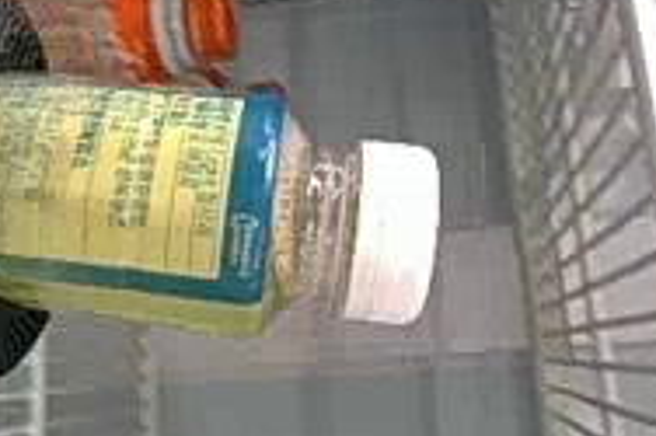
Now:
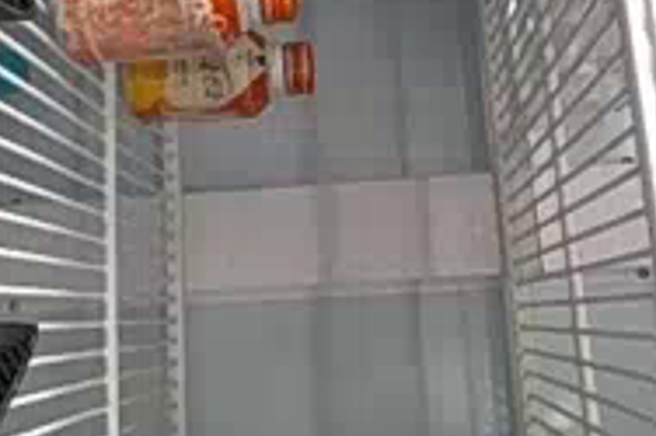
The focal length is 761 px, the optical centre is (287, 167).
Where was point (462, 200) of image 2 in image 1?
[479, 261]
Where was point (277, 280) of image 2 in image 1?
[263, 358]
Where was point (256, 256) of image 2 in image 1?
hidden
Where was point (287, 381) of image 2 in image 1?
out of view
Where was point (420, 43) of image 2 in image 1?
[426, 78]
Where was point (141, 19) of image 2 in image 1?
hidden
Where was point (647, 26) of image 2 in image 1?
out of view
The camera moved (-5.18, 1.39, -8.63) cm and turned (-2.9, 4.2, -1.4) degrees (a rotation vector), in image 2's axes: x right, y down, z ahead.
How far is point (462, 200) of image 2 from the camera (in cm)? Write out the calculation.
Same point in image 1: (479, 261)
Lens distortion: small
Corrected for the turn = (479, 261) rotated by (2.9, -4.2, 1.4) degrees = (418, 225)
Shift in x = 418 − 462 = -44 px
Pixels from centre = 418 − 287 = 131 px
Depth = (focal length × move right − pixels from centre × move ahead) / shift = (761 × (-5.18) − 131 × (-8.63)) / (-44) = (-3941.98 − (-1130.53)) / (-44) = -2811.45 / (-44) = 63.9 cm
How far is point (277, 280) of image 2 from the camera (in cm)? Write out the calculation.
Same point in image 1: (263, 358)
Lens distortion: small
Corrected for the turn = (263, 358) rotated by (2.9, -4.2, 1.4) degrees = (203, 317)
Shift in x = 203 − 277 = -74 px
Pixels from centre = 203 − 287 = -84 px
Depth = (focal length × move right − pixels from centre × move ahead) / shift = (761 × (-5.18) − (-84) × (-8.63)) / (-74) = (-3941.98 − 724.92) / (-74) = -4666.9 / (-74) = 63.1 cm
